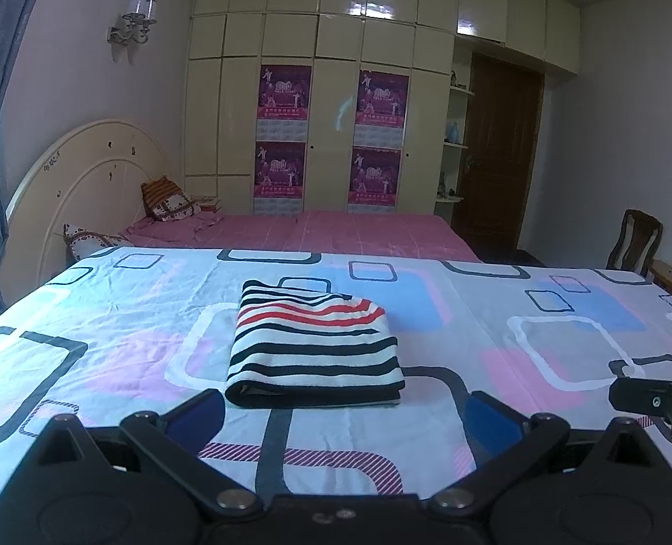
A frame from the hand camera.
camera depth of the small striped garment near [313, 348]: 17.1 inches
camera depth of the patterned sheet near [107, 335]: 18.7 inches
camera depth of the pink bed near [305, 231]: 73.3 inches
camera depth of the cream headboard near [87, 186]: 50.9 inches
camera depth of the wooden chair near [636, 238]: 75.9 inches
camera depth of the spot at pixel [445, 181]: 122.5 inches
